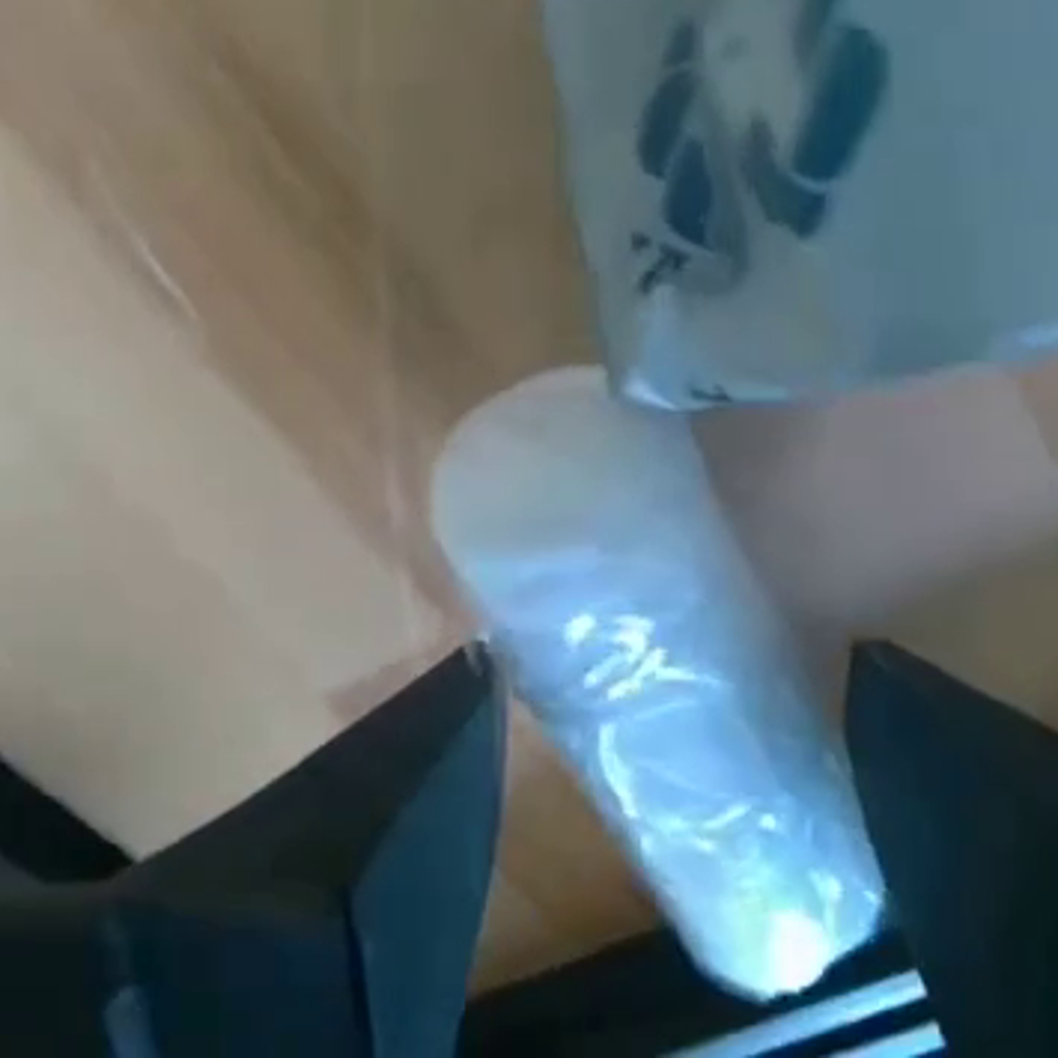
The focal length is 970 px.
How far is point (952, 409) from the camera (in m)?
0.103
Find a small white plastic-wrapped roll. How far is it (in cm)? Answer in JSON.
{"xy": [639, 636], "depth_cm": 10.3}
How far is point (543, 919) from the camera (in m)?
0.142
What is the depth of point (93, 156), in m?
0.091
